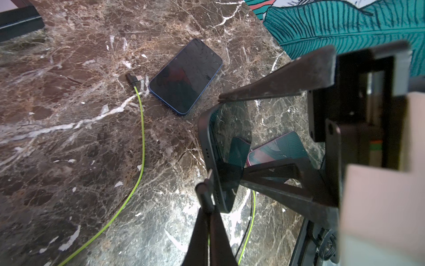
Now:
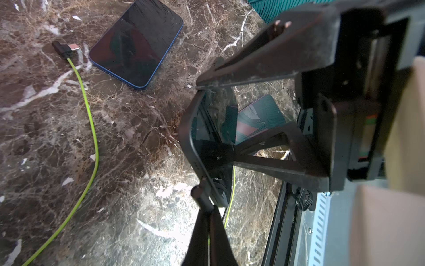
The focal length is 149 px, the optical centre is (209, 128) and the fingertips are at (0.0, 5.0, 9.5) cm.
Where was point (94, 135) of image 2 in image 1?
[143, 149]
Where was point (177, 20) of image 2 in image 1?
[217, 60]
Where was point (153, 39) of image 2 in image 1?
[196, 75]
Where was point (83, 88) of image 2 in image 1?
[141, 110]
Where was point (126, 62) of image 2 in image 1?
[174, 92]
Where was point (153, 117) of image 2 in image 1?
[188, 140]
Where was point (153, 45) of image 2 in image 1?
[196, 80]
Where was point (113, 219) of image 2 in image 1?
[146, 225]
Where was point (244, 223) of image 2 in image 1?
[259, 258]
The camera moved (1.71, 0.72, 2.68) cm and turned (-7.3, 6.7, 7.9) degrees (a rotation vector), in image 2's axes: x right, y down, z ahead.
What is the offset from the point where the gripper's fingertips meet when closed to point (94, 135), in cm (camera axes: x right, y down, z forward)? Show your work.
Same point in image 1: (143, 149)
Lens distortion: small
Corrected for the turn = (143, 149) rotated by (7.3, -6.7, -7.9) degrees = (125, 141)
Parallax in x = 125 - 94 = 31 px
Pixels from centre = 125 - 209 = -84 px
Depth = (focal length × move right - pixels from centre × move ahead) / parallax = (149 × 1.71 - (-84) × 2.68) / 31 = (254.79 - (-225.12)) / 31 = 479.91 / 31 = 15.5 cm
Right of the camera = (x - centre x) × depth / focal length = (94 - 209) × 15.5 / 149 = -12.0 cm
Down from the camera = (y - centre y) × depth / focal length = (135 - 128) × 15.5 / 149 = 0.7 cm
Offset = (right, down, depth) - fingertips = (-12.0, 0.7, 15.5) - (0.0, 5.0, 9.5) = (-12.0, -4.3, 6.0) cm
Between the fingers? no
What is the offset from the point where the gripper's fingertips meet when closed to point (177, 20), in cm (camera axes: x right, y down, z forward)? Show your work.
Same point in image 1: (217, 60)
Lens distortion: small, but non-square pixels can throw off triangulation
Depth ≈ 24.6 cm
Right of the camera ≈ -5.1 cm
Down from the camera ≈ -16.6 cm
Offset = (right, down, depth) - fingertips = (-5.1, -16.6, 24.6) - (0.0, 5.0, 9.5) = (-5.1, -21.6, 15.1) cm
Between the fingers? no
